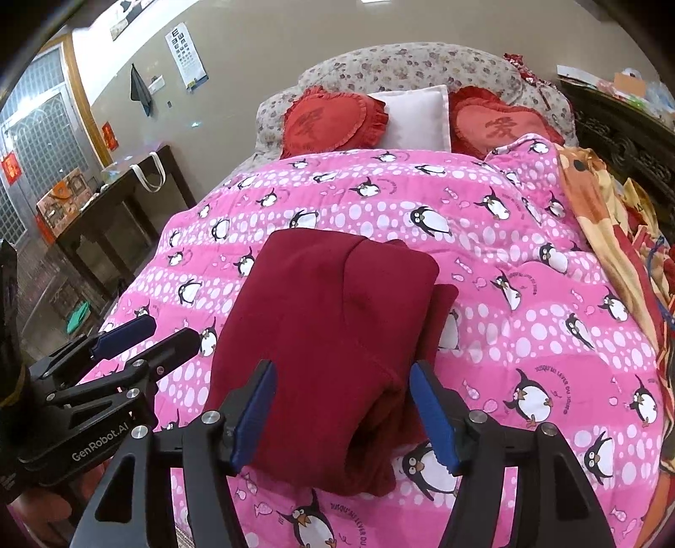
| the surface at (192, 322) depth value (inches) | 13.5 |
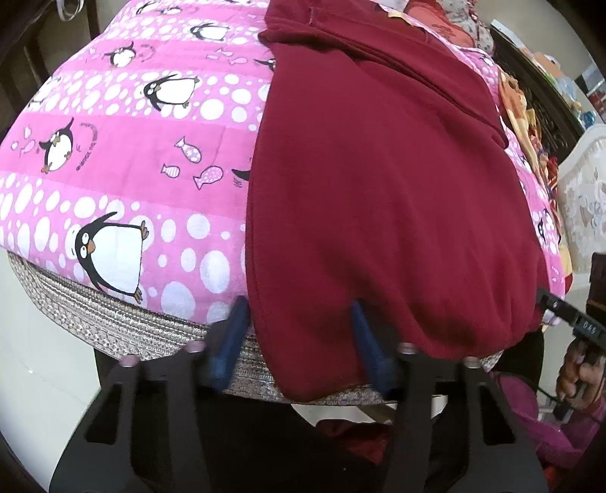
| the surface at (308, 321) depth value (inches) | 4.4 |
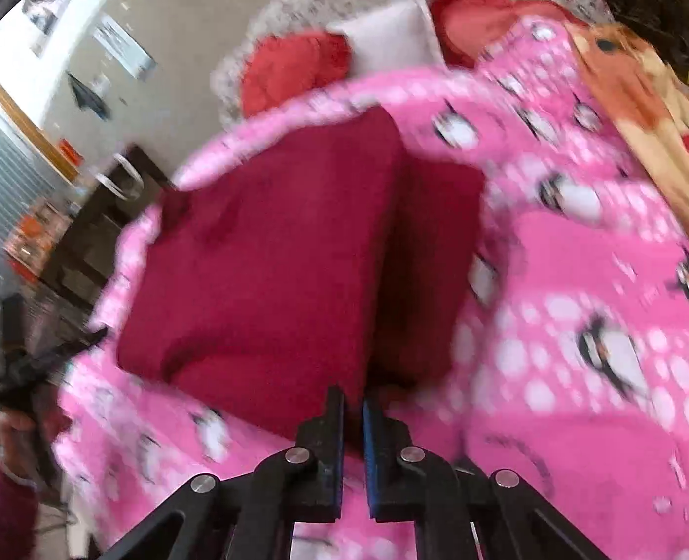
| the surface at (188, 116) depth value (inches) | 51.7 |
